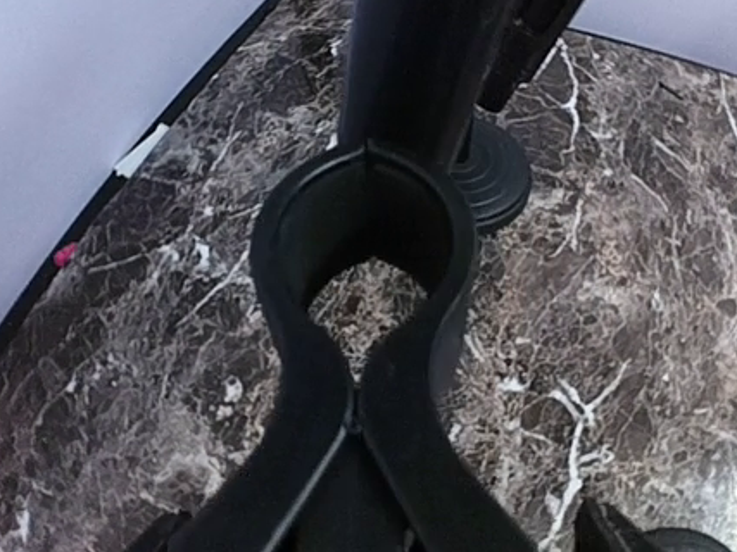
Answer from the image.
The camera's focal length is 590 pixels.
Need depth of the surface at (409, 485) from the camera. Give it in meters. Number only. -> 0.078
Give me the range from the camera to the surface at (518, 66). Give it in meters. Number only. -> 0.316
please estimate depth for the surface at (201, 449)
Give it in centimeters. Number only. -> 32.4
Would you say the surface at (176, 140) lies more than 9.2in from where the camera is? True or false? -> True
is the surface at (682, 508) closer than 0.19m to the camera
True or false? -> False
